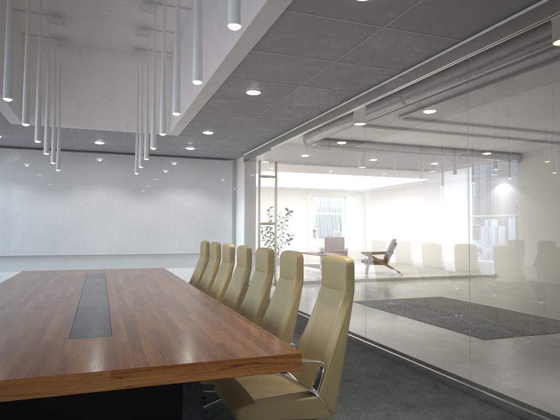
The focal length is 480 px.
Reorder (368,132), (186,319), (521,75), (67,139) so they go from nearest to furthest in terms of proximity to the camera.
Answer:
(186,319), (521,75), (368,132), (67,139)

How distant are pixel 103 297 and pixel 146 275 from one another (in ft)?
7.58

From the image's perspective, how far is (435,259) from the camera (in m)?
5.27

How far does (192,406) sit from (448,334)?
2.67 m

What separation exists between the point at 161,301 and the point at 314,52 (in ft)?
9.97

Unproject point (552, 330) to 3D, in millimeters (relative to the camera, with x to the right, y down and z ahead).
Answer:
(2190, 969, 3897)

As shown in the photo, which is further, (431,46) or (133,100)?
(133,100)

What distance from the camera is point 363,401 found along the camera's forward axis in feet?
14.9

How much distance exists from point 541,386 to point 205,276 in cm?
490

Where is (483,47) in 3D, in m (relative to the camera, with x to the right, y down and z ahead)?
(1.94, -1.55, 4.63)

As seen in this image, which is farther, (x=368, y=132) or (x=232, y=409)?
(x=368, y=132)

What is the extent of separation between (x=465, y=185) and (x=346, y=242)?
257 cm

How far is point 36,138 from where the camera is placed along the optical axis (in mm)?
5716

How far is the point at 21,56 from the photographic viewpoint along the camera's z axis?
335 inches

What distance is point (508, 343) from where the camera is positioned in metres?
4.31

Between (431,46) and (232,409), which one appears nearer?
(232,409)

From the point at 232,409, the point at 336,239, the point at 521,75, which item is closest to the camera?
the point at 232,409

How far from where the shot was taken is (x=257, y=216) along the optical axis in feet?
37.0

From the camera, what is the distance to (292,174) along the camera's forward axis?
30.4 feet

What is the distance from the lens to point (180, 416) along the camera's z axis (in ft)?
8.97

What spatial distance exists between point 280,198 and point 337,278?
243 inches

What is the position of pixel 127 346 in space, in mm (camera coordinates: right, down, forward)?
(-920, 824, 2917)

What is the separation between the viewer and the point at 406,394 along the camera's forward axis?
15.5 ft
